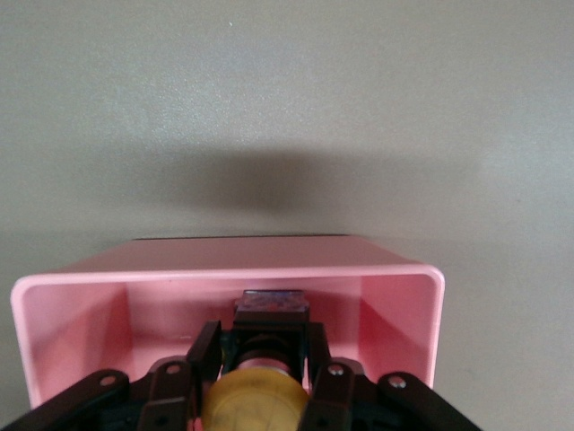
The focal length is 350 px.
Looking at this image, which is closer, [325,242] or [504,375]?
[325,242]

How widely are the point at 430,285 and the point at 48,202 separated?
0.181 meters

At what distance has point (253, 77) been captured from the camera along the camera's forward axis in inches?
6.71

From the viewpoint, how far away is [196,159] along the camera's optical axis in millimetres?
175

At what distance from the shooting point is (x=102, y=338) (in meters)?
0.157

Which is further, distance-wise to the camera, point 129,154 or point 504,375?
point 504,375

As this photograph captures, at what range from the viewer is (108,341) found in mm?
161

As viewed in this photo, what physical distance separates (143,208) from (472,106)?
180 millimetres

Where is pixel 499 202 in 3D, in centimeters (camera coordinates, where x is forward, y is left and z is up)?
(19.5, -11.9, 0.8)

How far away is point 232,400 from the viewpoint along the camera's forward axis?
109mm

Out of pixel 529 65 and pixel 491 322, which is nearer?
pixel 529 65

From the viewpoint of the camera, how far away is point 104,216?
6.92 inches

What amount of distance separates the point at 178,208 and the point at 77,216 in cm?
5.0

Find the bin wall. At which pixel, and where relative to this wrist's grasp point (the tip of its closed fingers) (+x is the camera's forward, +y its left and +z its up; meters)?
(225, 270), offset (-0.048, 0.010, 0.042)

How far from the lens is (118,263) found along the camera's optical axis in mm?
127

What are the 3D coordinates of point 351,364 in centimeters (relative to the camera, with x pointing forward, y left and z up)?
(13.5, -2.4, -5.7)

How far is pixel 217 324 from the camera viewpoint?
152mm

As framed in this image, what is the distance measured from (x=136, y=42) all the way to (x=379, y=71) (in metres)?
0.119

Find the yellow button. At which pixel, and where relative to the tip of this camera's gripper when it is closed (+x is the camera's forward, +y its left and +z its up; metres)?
[253, 399], offset (-0.055, 0.001, 0.002)
